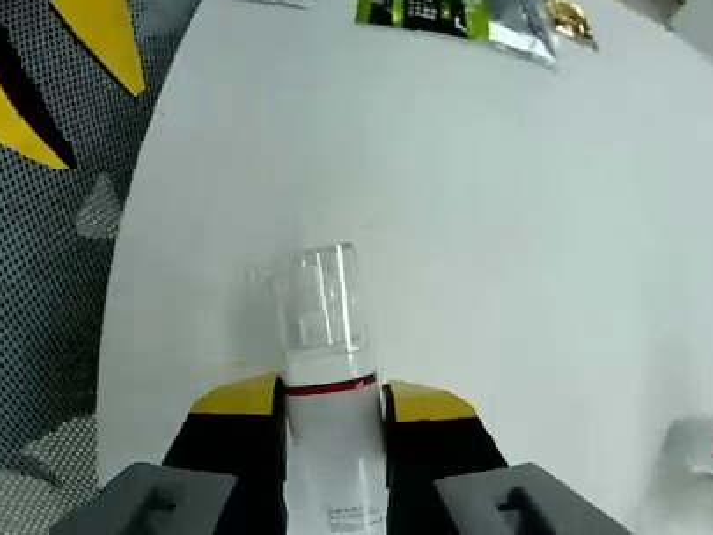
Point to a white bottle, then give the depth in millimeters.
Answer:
(331, 463), 104 millimeters

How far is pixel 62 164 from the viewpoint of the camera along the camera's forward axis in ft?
0.33

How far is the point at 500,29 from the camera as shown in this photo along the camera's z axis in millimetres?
217

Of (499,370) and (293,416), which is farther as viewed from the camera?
(499,370)

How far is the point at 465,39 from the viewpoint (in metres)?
0.21

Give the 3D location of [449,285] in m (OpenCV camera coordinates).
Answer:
(0.044, 0.009, 0.173)

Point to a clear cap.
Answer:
[317, 300]

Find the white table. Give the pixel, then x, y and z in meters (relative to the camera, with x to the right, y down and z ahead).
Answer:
[507, 208], at (0.081, -0.030, 0.186)

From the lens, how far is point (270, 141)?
0.586 ft

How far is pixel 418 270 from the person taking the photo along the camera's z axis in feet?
0.57

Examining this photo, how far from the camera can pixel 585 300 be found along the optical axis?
180 mm

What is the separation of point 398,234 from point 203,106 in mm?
127

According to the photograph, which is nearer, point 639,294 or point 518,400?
point 518,400

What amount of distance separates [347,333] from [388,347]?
0.07 meters

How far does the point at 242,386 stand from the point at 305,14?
0.22 meters

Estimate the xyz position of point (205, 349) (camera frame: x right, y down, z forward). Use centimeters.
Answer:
(-6.6, 3.8, 15.4)

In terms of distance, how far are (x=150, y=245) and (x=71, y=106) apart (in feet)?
0.33

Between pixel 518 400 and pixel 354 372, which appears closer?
pixel 354 372

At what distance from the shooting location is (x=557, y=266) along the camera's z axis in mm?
182

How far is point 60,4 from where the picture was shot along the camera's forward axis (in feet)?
0.22
